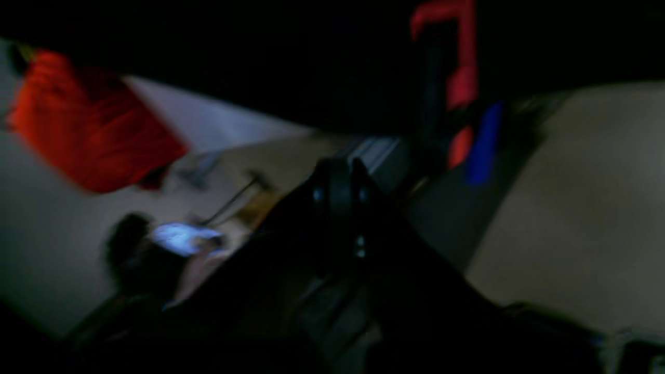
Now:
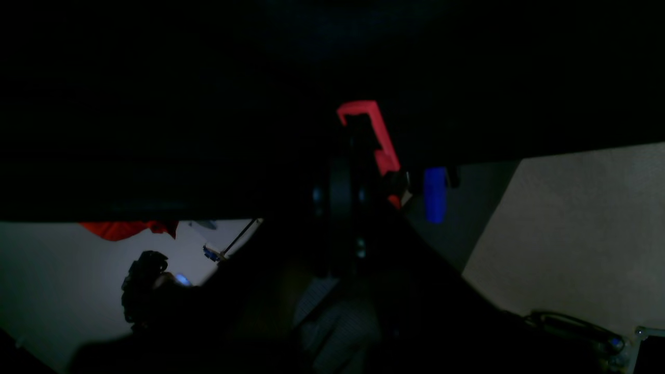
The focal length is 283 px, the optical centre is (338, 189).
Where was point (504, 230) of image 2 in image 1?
[497, 221]
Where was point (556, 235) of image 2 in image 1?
[549, 231]
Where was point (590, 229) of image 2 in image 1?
[584, 228]
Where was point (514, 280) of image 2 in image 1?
[499, 271]
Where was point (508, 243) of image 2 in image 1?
[500, 235]
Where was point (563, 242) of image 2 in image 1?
[555, 238]
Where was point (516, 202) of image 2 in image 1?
[515, 194]
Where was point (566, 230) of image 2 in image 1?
[560, 227]
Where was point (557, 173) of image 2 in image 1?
[562, 168]
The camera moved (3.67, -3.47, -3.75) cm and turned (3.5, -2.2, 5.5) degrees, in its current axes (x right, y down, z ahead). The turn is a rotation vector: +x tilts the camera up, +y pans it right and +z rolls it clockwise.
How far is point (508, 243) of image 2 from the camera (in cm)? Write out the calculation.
Same point in image 1: (500, 235)
Lens distortion: small
Corrected for the turn = (500, 235) rotated by (-3.5, 2.2, -5.5) degrees = (521, 237)
Disparity in x = 521 - 508 = 13 px
Pixels from centre = 521 - 338 = 183 px
Depth = (focal length * move right - pixels from centre * move ahead) / disparity = (283 * 3.67 - 183 * (-3.75)) / 13 = (1038.61 - (-686.25)) / 13 = 1724.86 / 13 = 132.7 cm
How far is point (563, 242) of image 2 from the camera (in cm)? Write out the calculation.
Same point in image 1: (555, 238)
Lens distortion: small
Corrected for the turn = (555, 238) rotated by (-3.5, 2.2, -5.5) degrees = (580, 235)
Disparity in x = 580 - 563 = 17 px
Pixels from centre = 580 - 338 = 242 px
Depth = (focal length * move right - pixels from centre * move ahead) / disparity = (283 * 3.67 - 242 * (-3.75)) / 17 = (1038.61 - (-907.5)) / 17 = 1946.11 / 17 = 114.5 cm
